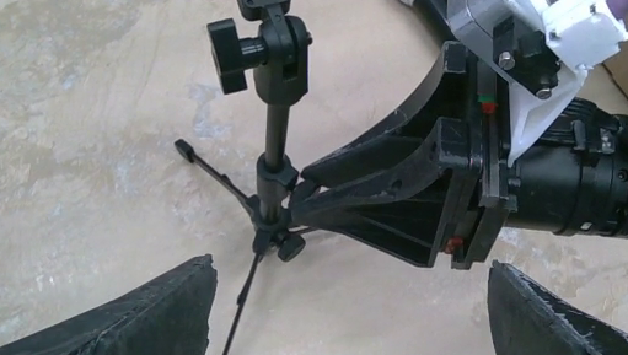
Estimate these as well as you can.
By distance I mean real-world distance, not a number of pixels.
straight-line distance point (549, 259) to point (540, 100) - 323 mm.
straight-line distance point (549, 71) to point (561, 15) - 20 mm.
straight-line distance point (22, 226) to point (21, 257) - 24 mm.
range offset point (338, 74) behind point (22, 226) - 86 mm.
